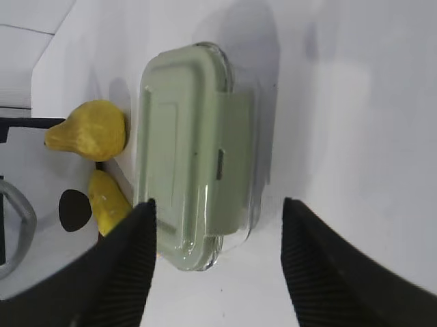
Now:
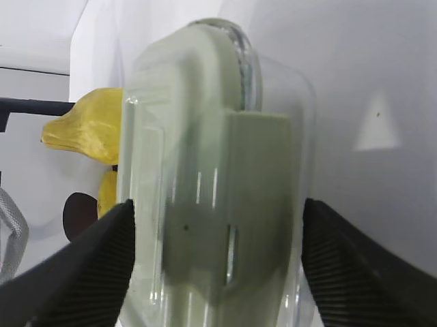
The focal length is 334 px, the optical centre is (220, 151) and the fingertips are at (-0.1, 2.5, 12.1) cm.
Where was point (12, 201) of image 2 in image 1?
[21, 194]
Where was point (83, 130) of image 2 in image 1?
[80, 132]
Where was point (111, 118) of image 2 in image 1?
[102, 122]
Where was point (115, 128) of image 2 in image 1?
[105, 129]
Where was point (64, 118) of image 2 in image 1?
[63, 124]
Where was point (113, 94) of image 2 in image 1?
[102, 103]
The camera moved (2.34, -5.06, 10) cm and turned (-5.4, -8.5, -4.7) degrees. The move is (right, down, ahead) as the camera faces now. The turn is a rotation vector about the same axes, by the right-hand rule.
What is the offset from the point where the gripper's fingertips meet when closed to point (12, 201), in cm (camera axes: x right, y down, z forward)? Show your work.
In image 1: (21, 194)
Lens distortion: small
With the camera's turn undone = (21, 194) rotated by (5.4, 8.5, 4.7) degrees = (83, 147)
Shift in x = 83 - 12 = 71 px
Pixels from centre = 83 - 220 = -137 px
Depth = (focal length * move right - pixels from centre * move ahead) / shift = (334 * 2.34 - (-137) * 10) / 71 = (781.56 - (-1370)) / 71 = 2151.56 / 71 = 30.3 cm
Right of the camera: about -18.6 cm
Down from the camera: about 4.6 cm
From the fingertips = (right, down, depth) - fingertips = (-18.6, 4.6, 30.3) - (-0.1, 2.5, 12.1) = (-18.5, 2.1, 18.2) cm
Would closing now pinch that exact spot? no
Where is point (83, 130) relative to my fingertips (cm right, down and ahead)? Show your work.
In image 1: (80, 132)
Lens distortion: small
With the camera's turn undone = (80, 132) rotated by (5.4, 8.5, 4.7) degrees = (137, 93)
Shift in x = 137 - 83 = 54 px
Pixels from centre = 137 - 220 = -83 px
Depth = (focal length * move right - pixels from centre * move ahead) / shift = (334 * 2.34 - (-83) * 10) / 54 = (781.56 - (-830)) / 54 = 1611.56 / 54 = 29.8 cm
Right of the camera = (x - centre x) * depth / focal length = (83 - 220) * 29.8 / 334 = -12.2 cm
Down from the camera = (y - centre y) * depth / focal length = (130 - 151) * 29.8 / 334 = -1.9 cm
From the fingertips = (right, down, depth) - fingertips = (-12.2, -1.9, 29.8) - (-0.1, 2.5, 12.1) = (-12.1, -4.4, 17.7) cm
Would closing now pinch that exact spot? no
